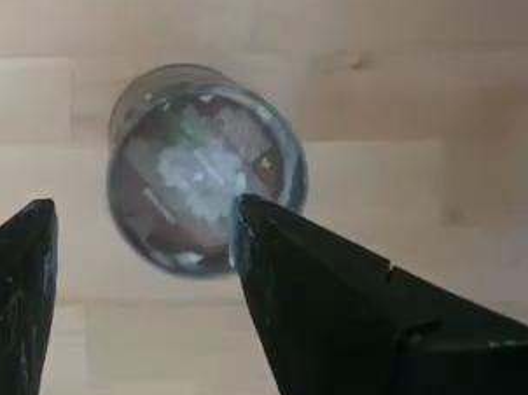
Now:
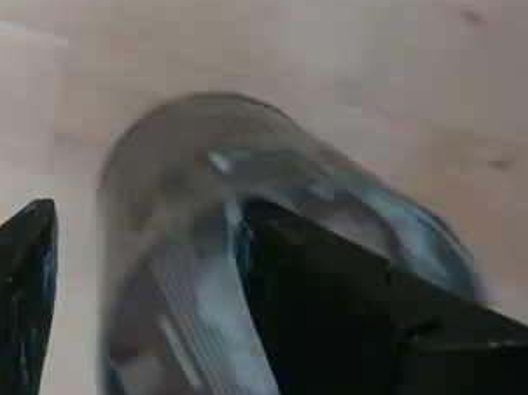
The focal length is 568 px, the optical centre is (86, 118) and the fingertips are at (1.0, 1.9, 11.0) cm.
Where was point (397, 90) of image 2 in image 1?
[279, 36]
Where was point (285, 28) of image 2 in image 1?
[197, 16]
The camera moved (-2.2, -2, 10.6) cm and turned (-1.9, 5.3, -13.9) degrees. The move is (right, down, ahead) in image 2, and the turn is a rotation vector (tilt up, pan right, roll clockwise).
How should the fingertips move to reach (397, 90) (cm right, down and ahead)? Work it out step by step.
In image 1: (279, 36)
Lens distortion: small
Without the rotation = (279, 36) rotated by (1.9, -5.3, 13.9) degrees = (239, 61)
Disparity in x = 239 - 397 = -158 px
Pixels from centre = 239 - 86 = 153 px
Depth = (focal length · move right - pixels from centre · move ahead) / disparity = (568 · (-2.2) - 153 · 10.6) / (-158) = (-1249.6 - 1621.8) / (-158) = -2871.4 / (-158) = 18.2 cm
Right of the camera = (x - centre x) · depth / focal length = (397 - 86) · 18.2 / 568 = 10.0 cm
Down from the camera = (y - centre y) · depth / focal length = (90 - 118) · 18.2 / 568 = -0.9 cm
From the fingertips = (right, down, depth) - fingertips = (10.0, -0.9, 18.2) - (1.0, 1.9, 11.0) = (9.0, -2.8, 7.2) cm
Would the fingertips close on that exact spot? no
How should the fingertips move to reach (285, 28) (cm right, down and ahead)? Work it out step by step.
In image 1: (197, 16)
Lens distortion: small
Without the rotation = (197, 16) rotated by (1.9, -5.3, 13.9) degrees = (167, 21)
Disparity in x = 167 - 285 = -118 px
Pixels from centre = 167 - 86 = 81 px
Depth = (focal length · move right - pixels from centre · move ahead) / disparity = (568 · (-2.2) - 81 · 10.6) / (-118) = (-1249.6 - 858.6) / (-118) = -2108.2 / (-118) = 17.9 cm
Right of the camera = (x - centre x) · depth / focal length = (285 - 86) · 17.9 / 568 = 6.3 cm
Down from the camera = (y - centre y) · depth / focal length = (28 - 118) · 17.9 / 568 = -2.8 cm
From the fingertips = (right, down, depth) - fingertips = (6.3, -2.8, 17.9) - (1.0, 1.9, 11.0) = (5.3, -4.7, 6.9) cm
Would the fingertips close on that exact spot? no
